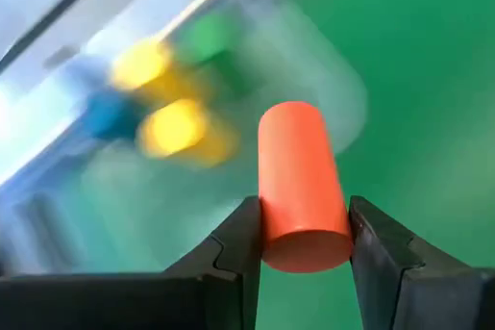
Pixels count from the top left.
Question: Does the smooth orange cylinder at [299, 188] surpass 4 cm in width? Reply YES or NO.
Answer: NO

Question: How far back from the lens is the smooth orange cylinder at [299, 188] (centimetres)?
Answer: In camera coordinates, the smooth orange cylinder at [299, 188] has a depth of 9.5 cm.

